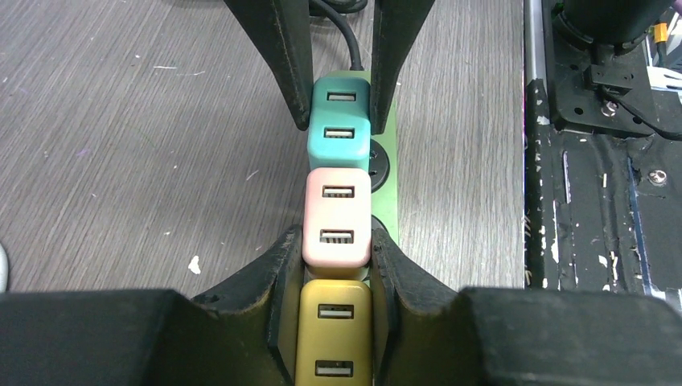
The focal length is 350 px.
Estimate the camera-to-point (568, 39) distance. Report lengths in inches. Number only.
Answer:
10.5
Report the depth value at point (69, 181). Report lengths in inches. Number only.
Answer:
8.6
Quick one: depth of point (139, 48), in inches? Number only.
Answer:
10.3
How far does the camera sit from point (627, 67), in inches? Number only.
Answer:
10.0
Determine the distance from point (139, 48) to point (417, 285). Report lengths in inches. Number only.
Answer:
11.0
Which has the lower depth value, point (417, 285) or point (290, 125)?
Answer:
point (417, 285)
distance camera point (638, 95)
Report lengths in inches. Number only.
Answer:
9.7
